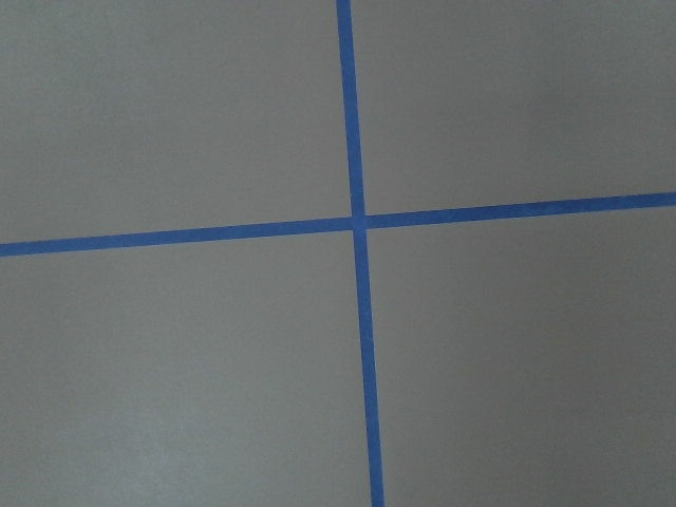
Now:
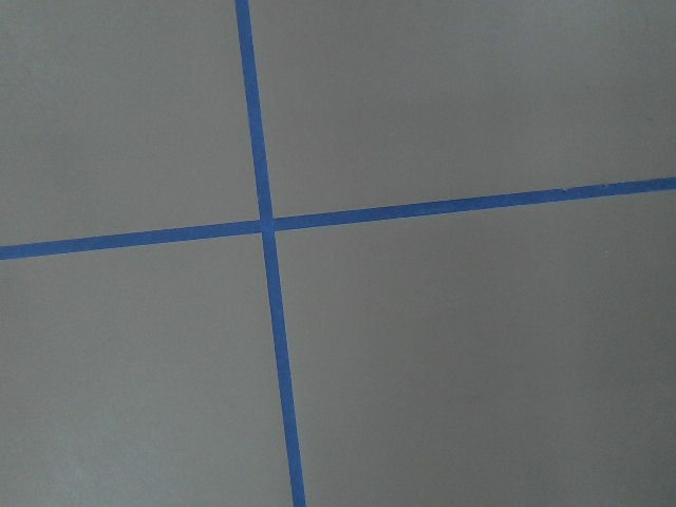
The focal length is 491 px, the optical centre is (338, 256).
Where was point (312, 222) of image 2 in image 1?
[405, 221]
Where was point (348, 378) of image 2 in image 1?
[435, 385]
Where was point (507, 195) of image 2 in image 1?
[622, 199]
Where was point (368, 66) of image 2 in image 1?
[473, 55]
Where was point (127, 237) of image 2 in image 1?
[218, 230]
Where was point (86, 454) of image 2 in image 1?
[171, 442]
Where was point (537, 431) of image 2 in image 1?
[638, 454]
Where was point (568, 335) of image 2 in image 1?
out of view
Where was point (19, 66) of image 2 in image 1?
[118, 55]
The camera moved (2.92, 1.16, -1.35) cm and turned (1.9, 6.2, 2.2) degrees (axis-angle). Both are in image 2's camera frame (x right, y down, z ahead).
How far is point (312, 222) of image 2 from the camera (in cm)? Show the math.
Same point in image 1: (405, 221)
Lens distortion: small
With the camera's turn undone = (405, 221) rotated by (-1.9, -6.2, -2.2) degrees = (350, 236)
Parallax in x = 350 − 312 = 38 px
Pixels from centre = 350 − 338 = 12 px
Depth = (focal length × move right − pixels from centre × move ahead) ÷ parallax = (491 × 2.92 − 12 × (-1.35)) ÷ 38 = (1433.72 − (-16.2)) ÷ 38 = 1449.92 ÷ 38 = 38.2 cm
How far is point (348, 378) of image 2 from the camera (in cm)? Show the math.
Same point in image 1: (435, 385)
Lens distortion: small
With the camera's turn undone = (435, 385) rotated by (-1.9, -6.2, -2.2) degrees = (387, 398)
Parallax in x = 387 − 348 = 39 px
Pixels from centre = 387 − 338 = 49 px
Depth = (focal length × move right − pixels from centre × move ahead) ÷ parallax = (491 × 2.92 − 49 × (-1.35)) ÷ 39 = (1433.72 − (-66.15)) ÷ 39 = 1499.87 ÷ 39 = 38.5 cm
